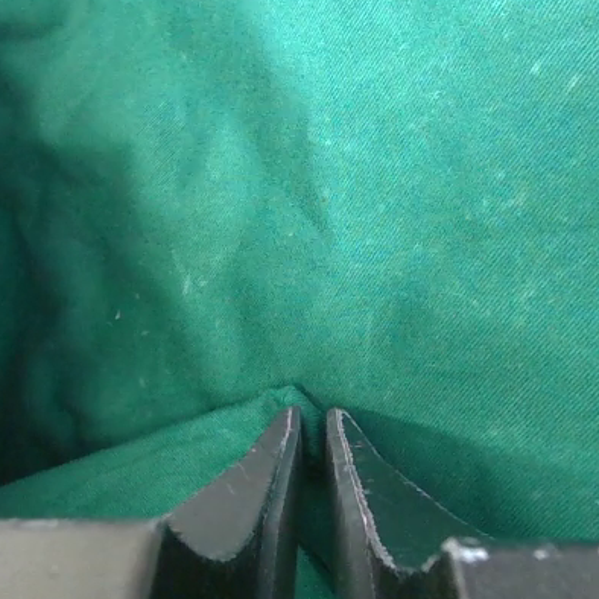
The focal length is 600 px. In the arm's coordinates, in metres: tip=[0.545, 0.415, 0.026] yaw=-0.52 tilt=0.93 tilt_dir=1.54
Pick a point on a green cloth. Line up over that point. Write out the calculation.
Green cloth: pixel (481, 212)
Where the gripper would land: (315, 423)
Error right in the picture ≈ 0.040 m
Error up in the picture ≈ 0.049 m
Picture right, in the arm's axes = (cos(yaw), sin(yaw)) = (cos(-0.52), sin(-0.52)) = (0.868, -0.497)
Picture up, in the arm's axes = (-sin(yaw), cos(yaw)) = (0.497, 0.868)
Move = error right * picture right + error up * picture up = 0.040 * (0.868, -0.497) + 0.049 * (0.497, 0.868) = (0.059, 0.023) m
Target = tip + move = (0.545, 0.415) + (0.059, 0.023) = (0.604, 0.438) m
Distance to move = sqrt(0.059^2 + 0.023^2) = 0.063 m
Lined up already (within 0.02 m)? 0.063 >= 0.02, so no
